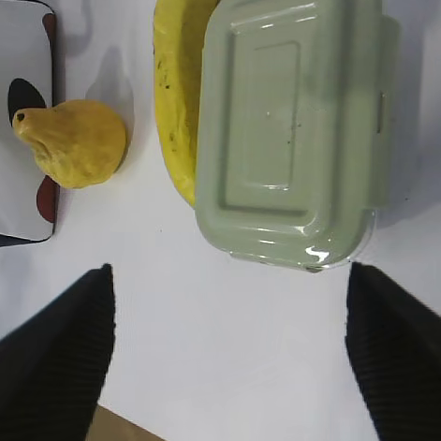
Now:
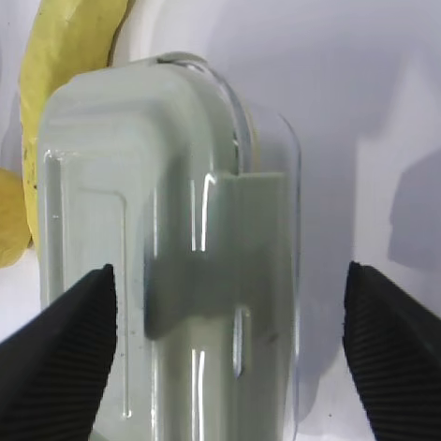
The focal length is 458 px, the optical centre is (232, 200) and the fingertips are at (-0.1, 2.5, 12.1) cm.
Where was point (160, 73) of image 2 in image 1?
out of view
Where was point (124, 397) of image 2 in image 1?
[288, 169]
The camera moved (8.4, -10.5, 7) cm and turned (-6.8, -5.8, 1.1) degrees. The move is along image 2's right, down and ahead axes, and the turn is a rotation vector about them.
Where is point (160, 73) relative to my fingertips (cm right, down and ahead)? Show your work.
In image 1: out of view, so can't triangulate
Depth ~ 13.1 cm
Right of the camera = (x - centre x) * depth / focal length = (160 - 232) * 13.1 / 458 = -2.1 cm
Down from the camera = (y - centre y) * depth / focal length = (73 - 200) * 13.1 / 458 = -3.6 cm
From the fingertips = (right, down, depth) - fingertips = (-2.1, -3.6, 13.1) - (-0.1, 2.5, 12.1) = (-2.0, -6.1, 1.0) cm
Between the fingers? no
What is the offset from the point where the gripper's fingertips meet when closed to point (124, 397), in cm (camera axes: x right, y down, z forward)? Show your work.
In image 1: (288, 169)
Lens distortion: small
Without the rotation = (288, 169) rotated by (6.8, 5.8, -1.1) degrees = (336, 111)
Shift in y = 111 - 397 = -286 px
Pixels from centre = 111 - 200 = -89 px
Depth = (focal length * move down - pixels from centre * move ahead) / shift = (458 * (-10.5) - (-89) * 7) / (-286) = (-4809 - (-623)) / (-286) = -4186 / (-286) = 14.6 cm
Right of the camera = (x - centre x) * depth / focal length = (124 - 232) * 14.6 / 458 = -3.4 cm
Down from the camera = (y - centre y) * depth / focal length = (397 - 200) * 14.6 / 458 = 6.3 cm
From the fingertips = (right, down, depth) - fingertips = (-3.4, 6.3, 14.6) - (-0.1, 2.5, 12.1) = (-3.3, 3.8, 2.5) cm
Between the fingers? no
